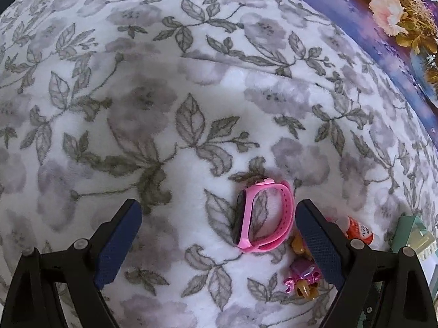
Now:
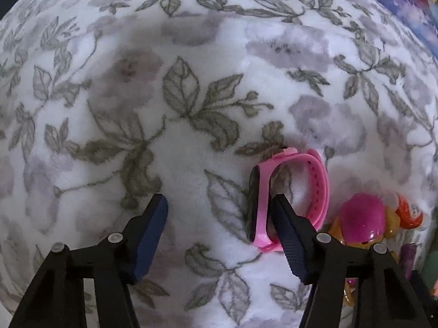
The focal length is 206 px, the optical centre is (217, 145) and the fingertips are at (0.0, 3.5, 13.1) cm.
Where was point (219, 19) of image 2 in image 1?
[225, 66]
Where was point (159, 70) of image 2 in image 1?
[173, 103]
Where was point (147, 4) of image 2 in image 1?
[164, 35]
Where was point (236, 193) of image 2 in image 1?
[227, 208]
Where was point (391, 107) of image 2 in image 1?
[355, 150]
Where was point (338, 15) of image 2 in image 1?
[323, 65]
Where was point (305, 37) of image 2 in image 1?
[292, 89]
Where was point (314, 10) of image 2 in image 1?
[304, 61]
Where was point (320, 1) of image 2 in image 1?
[310, 51]
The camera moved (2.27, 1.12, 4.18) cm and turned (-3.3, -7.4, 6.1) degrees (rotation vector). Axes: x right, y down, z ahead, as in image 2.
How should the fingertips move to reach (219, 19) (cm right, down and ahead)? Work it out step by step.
In image 1: (225, 66)
Lens distortion: too large to triangulate
Depth by eye ≈ 14.4 cm
Right of the camera ≈ 0.1 cm
Down from the camera ≈ -10.2 cm
Offset = (right, down, depth) - fingertips = (0.1, -10.2, 14.4) - (0.0, 3.5, 13.1) = (0.1, -13.7, 1.3) cm
Between the fingers? no
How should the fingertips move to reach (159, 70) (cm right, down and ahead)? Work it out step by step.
In image 1: (173, 103)
Lens distortion: too large to triangulate
Depth by eye ≈ 14.4 cm
Right of the camera ≈ -4.4 cm
Down from the camera ≈ -5.7 cm
Offset = (right, down, depth) - fingertips = (-4.4, -5.7, 14.4) - (0.0, 3.5, 13.1) = (-4.4, -9.2, 1.3) cm
Between the fingers? no
